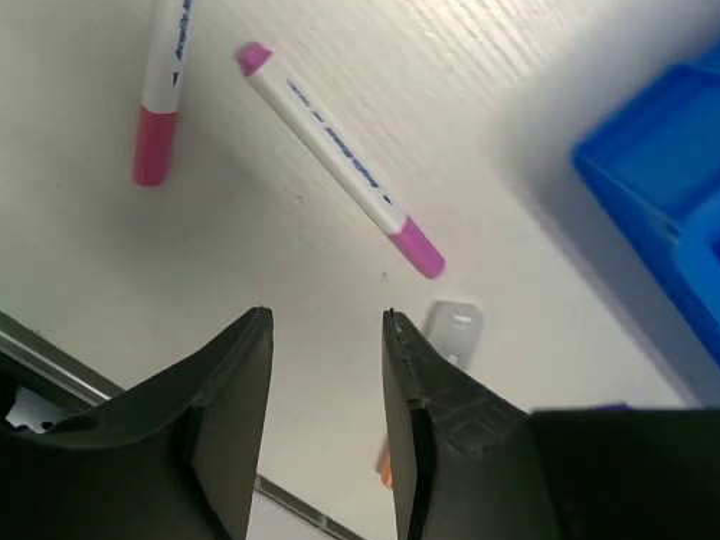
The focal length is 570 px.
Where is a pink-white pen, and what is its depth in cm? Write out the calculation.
Pixel: (308, 120)
Edges: (244, 47), (439, 272)
Span in pixels = sqrt((439 - 244)^2 + (272 - 47)^2) = 298 px
True span: about 12.7 cm
Distance from the camera = focal length * true span / span in pixels = 570 * 12.7 / 298 = 24.3 cm
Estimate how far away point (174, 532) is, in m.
0.070
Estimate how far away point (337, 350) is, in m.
0.278
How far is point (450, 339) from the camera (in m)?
0.274
